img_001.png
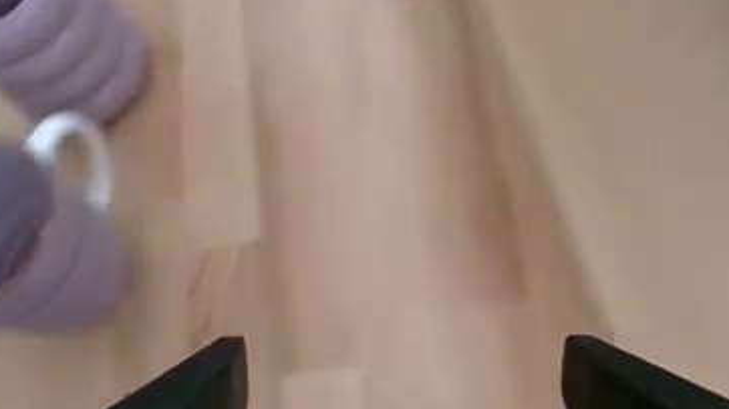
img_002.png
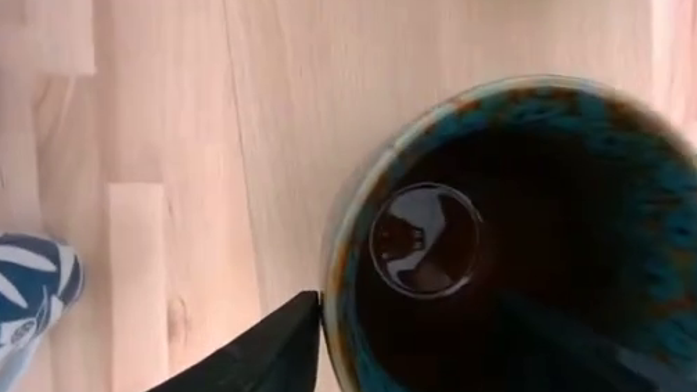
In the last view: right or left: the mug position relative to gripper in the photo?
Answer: Left.
